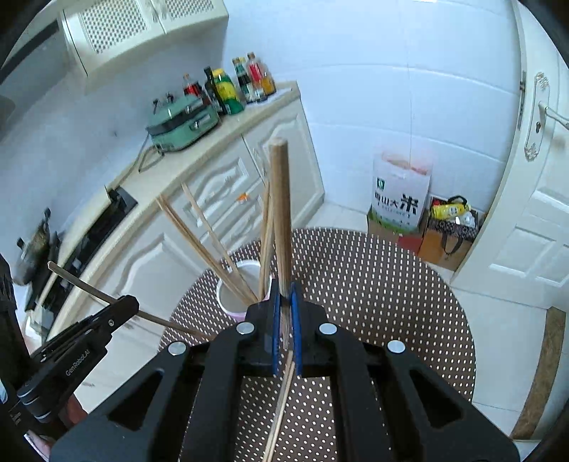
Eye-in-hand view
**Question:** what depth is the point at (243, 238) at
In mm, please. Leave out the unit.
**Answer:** 948

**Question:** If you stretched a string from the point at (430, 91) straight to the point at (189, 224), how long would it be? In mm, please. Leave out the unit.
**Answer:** 994

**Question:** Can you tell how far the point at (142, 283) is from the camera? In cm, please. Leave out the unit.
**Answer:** 61.8

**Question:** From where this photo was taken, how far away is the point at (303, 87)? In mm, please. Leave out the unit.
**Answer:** 858

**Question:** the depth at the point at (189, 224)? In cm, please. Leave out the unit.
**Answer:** 71.3

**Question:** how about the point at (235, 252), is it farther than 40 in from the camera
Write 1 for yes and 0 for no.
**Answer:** 0

